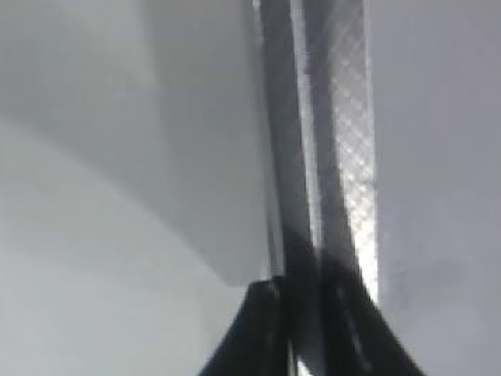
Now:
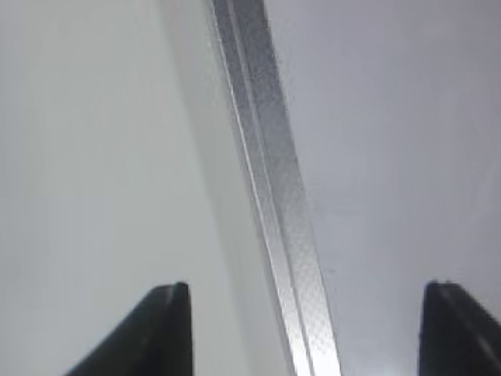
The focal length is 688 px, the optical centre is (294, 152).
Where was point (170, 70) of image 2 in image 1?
[129, 59]
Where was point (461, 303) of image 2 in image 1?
on the gripper
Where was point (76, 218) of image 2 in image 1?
out of view
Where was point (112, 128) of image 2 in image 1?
[6, 163]
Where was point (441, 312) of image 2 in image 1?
on the gripper
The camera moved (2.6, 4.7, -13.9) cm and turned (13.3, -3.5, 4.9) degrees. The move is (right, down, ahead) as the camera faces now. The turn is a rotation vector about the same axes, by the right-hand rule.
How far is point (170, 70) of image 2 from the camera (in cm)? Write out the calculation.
Same point in image 1: (129, 59)
Lens distortion: small
With the camera's turn undone = (129, 59) rotated by (-13.3, 3.5, -4.9) degrees = (173, 232)
Disparity in y = 232 - 70 = 162 px
Pixels from centre = 232 - 152 = 80 px
Depth = (focal length * move down - pixels from centre * move ahead) / disparity = (688 * 4.7 - 80 * (-13.9)) / 162 = (3233.6 - (-1112)) / 162 = 4345.6 / 162 = 26.8 cm
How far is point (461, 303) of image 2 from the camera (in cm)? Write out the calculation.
Same point in image 1: it moves with the camera, so can't triangulate
Depth ~ 10.6 cm
